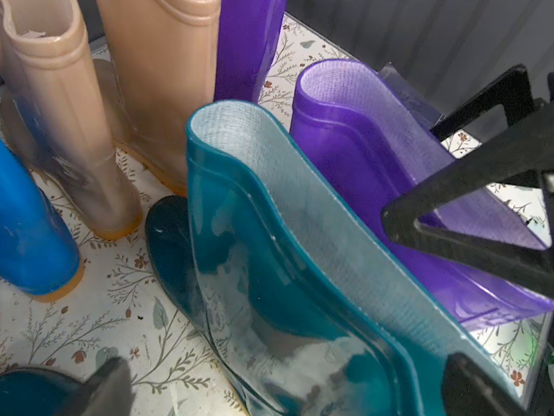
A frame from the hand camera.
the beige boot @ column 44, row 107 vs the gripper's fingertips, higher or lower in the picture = higher
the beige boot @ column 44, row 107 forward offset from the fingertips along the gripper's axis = 0.156 m
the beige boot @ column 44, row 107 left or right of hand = left
